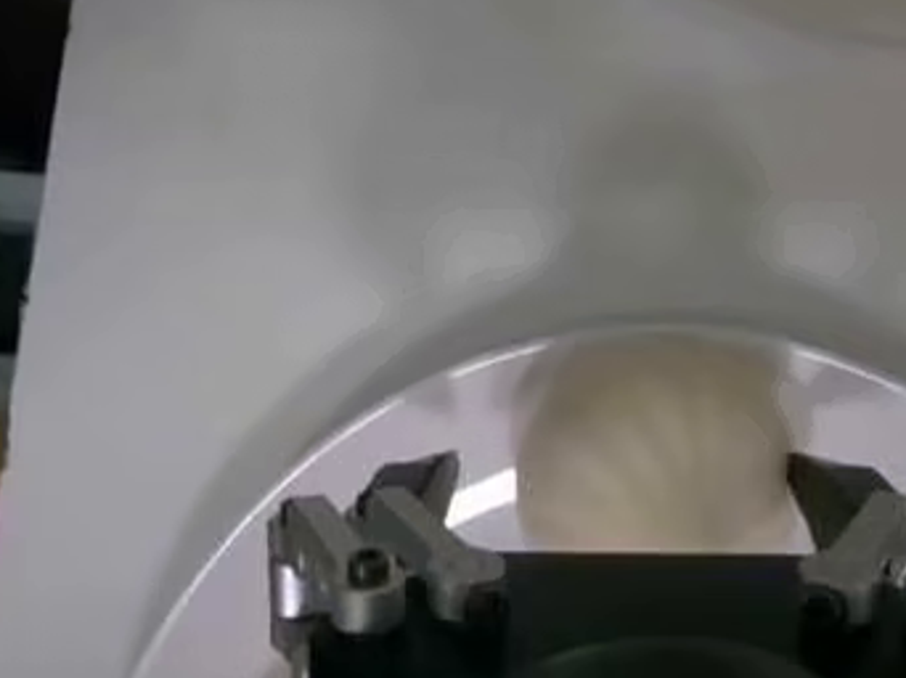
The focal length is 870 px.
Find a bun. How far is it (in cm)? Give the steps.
Pixel: (653, 446)
Opposite edges: (515, 442), (793, 442)
Apparent size = 793 - 515 = 278 px
Physical size: about 7.9 cm
Distance = focal length * physical size / apparent size = 870 * 7.9 / 278 = 24.7 cm
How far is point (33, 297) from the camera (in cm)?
27.3
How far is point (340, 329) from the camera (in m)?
0.272
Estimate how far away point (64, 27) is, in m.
0.754
